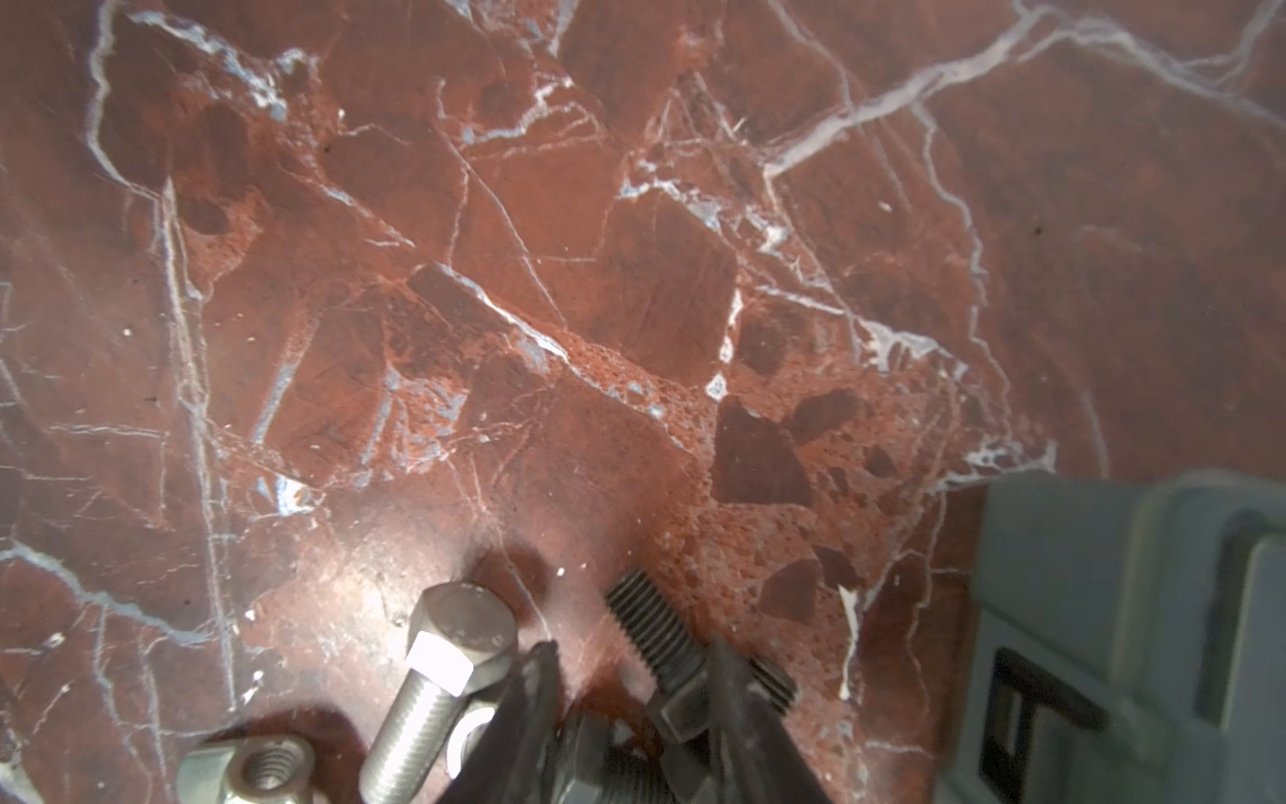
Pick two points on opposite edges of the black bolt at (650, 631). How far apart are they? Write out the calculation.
Real span ≈ 1.3 cm
Edges: (633, 644), (676, 614)
Span in the image = √((676 − 633)² + (644 − 614)²) = 52 px
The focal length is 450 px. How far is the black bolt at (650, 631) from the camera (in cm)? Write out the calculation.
Depth = focal length × real span / span in the image = 450 × 1.3 / 52 = 11.2 cm
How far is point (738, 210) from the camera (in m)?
0.122
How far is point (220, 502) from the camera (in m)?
0.127
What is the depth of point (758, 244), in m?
0.121
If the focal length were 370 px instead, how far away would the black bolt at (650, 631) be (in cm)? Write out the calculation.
Depth = focal length × real span / span in the image = 370 × 1.3 / 52 = 9.2 cm
